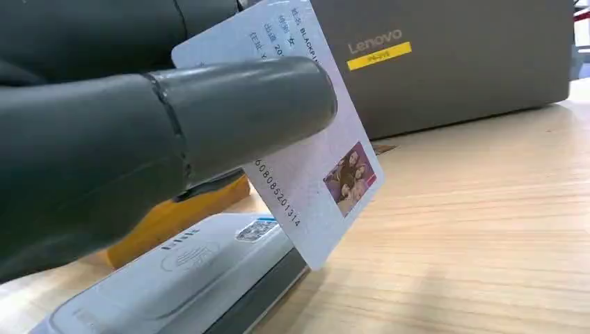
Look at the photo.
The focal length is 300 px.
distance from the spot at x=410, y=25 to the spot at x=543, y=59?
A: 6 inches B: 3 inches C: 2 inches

A

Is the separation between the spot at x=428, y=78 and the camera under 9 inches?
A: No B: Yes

A

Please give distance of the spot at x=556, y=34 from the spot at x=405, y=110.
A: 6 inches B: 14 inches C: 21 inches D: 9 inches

A

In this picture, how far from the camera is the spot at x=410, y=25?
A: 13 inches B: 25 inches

A

